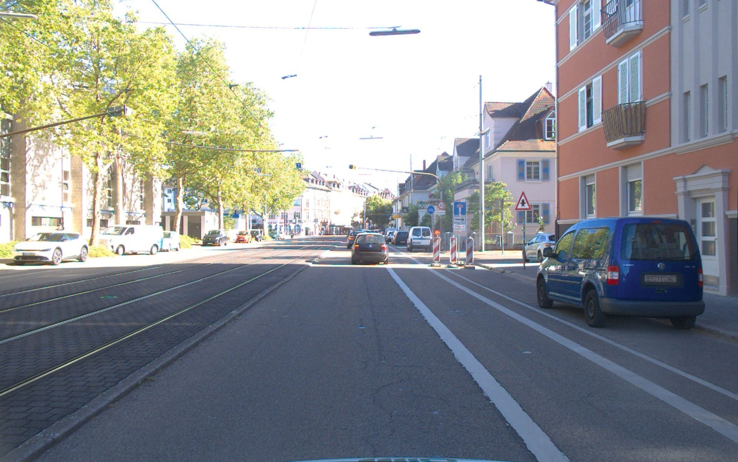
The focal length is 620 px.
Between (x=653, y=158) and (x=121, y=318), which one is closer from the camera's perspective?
(x=121, y=318)

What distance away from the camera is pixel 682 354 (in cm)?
805

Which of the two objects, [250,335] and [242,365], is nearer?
[242,365]

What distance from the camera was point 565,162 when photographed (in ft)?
82.4

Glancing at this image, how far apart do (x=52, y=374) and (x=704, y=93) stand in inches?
597

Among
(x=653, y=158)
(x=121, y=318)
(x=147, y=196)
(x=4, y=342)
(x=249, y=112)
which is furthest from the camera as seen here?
(x=147, y=196)

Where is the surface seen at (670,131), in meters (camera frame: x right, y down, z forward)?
(7.93, -2.44, 16.66)

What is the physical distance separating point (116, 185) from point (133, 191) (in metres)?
4.30

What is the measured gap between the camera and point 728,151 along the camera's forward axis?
46.1 ft

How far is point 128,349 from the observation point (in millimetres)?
7556

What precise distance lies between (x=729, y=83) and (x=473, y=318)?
27.3 ft

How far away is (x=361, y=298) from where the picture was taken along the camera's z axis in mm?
14297

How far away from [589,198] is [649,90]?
6.08 metres

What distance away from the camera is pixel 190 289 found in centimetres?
1504

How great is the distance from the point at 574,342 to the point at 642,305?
177 cm

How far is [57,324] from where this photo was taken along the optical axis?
9.65m

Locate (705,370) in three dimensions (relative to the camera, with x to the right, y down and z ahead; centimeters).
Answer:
(378, 156, 711)

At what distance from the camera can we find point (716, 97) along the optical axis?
47.6 ft

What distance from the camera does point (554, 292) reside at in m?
12.6

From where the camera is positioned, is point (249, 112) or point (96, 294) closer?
point (96, 294)

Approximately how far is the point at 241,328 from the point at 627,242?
630 centimetres

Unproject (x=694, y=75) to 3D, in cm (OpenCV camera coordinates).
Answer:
(792, -358, 1539)

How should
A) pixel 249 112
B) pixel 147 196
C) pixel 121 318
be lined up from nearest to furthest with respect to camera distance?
pixel 121 318 < pixel 249 112 < pixel 147 196
